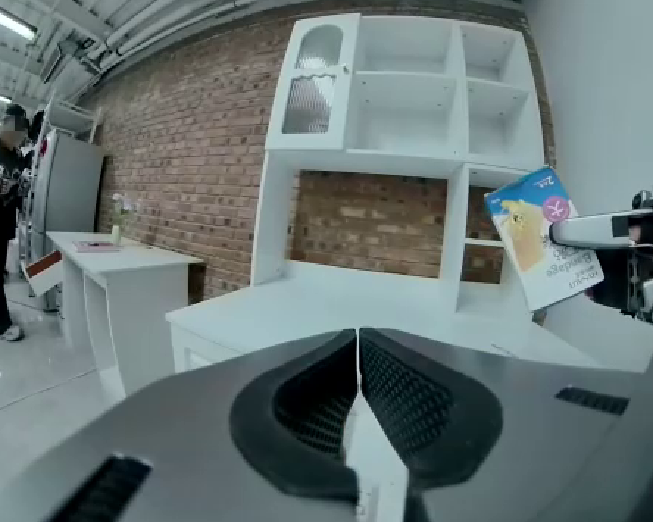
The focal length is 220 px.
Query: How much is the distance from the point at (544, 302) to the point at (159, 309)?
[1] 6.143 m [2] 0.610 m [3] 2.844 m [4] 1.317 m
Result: 4
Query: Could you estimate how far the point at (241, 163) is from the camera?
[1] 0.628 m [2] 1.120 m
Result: 2
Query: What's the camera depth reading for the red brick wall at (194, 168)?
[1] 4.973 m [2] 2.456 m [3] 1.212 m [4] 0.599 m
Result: 3
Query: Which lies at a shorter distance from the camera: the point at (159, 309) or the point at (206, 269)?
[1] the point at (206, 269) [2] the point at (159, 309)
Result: 2
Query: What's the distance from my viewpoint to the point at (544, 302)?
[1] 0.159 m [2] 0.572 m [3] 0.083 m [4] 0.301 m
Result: 1
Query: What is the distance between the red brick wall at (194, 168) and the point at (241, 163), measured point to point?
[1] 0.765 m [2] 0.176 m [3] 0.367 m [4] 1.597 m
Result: 3
